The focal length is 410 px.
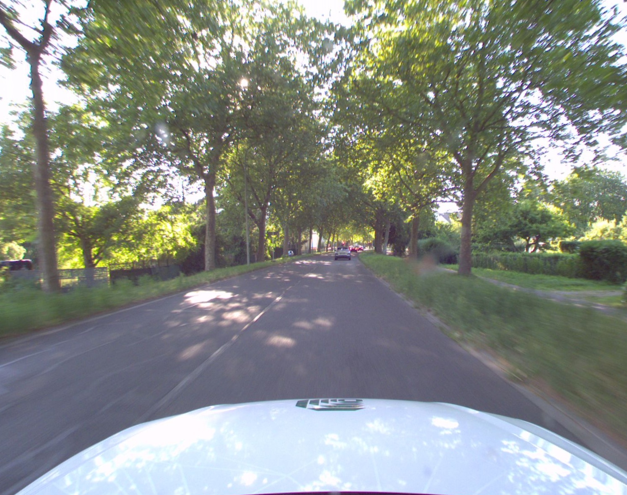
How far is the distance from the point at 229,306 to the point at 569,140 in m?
16.5

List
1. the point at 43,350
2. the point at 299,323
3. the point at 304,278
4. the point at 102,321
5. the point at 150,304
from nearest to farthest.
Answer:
1. the point at 43,350
2. the point at 299,323
3. the point at 102,321
4. the point at 150,304
5. the point at 304,278

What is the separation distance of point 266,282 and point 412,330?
1117cm

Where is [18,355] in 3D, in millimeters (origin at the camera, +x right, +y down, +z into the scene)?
(-4331, 1562, 6153)

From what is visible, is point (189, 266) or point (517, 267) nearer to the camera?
point (517, 267)

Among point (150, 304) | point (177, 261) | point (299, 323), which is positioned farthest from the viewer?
point (177, 261)

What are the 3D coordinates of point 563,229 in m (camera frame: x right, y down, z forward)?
(24.83, -1.76, 39.84)

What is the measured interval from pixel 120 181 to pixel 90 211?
7.94 metres

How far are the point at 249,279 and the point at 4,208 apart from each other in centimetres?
1822

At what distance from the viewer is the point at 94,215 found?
25731mm

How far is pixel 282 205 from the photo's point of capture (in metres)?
43.8

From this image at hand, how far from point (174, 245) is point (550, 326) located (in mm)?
32055

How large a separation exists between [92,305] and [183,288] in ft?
16.1

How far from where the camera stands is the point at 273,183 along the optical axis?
35.4 metres

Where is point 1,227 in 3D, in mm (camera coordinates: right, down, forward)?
(-17154, -1094, 22964)

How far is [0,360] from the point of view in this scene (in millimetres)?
5770

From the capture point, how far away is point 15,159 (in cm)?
2433

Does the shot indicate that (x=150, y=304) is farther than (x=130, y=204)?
No

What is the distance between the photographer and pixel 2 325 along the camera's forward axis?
713 centimetres

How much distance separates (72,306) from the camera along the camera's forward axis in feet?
30.5

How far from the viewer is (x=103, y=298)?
10396mm

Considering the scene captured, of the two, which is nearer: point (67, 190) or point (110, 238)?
point (110, 238)

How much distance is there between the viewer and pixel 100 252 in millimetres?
29427
